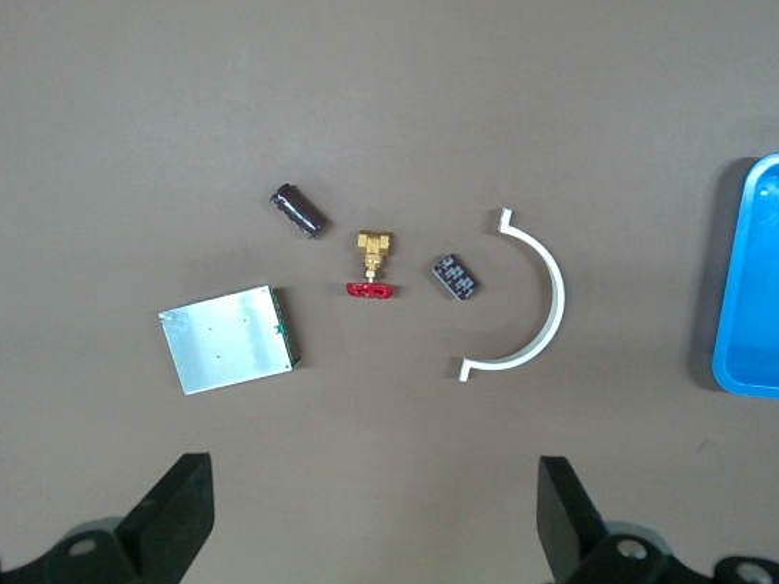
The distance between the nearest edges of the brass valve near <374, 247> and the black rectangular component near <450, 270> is 5 cm.
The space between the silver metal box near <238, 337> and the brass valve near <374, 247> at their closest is 10 cm.
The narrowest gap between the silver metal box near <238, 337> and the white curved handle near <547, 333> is 18 cm.
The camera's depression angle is 79 degrees.
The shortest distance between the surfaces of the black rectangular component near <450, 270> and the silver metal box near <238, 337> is 17 cm.
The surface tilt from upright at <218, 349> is 89 degrees.
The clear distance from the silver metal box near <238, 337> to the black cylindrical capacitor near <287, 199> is 7 cm.
